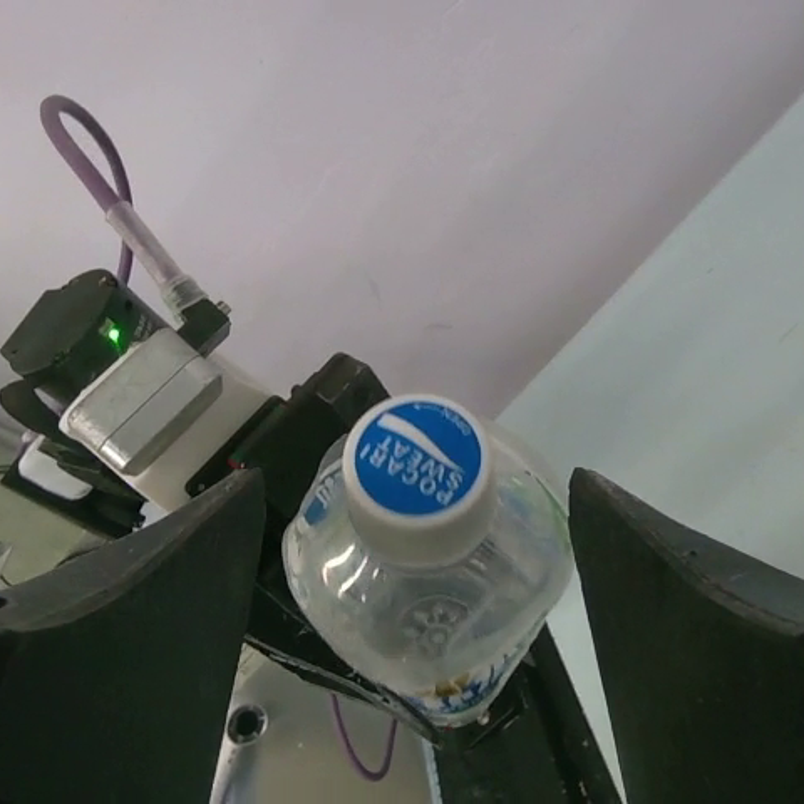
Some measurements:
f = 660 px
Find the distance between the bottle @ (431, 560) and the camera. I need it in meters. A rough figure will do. ~0.14 meters
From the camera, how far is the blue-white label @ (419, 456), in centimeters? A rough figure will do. ~14 centimeters
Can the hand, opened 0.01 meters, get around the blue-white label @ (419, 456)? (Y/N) N
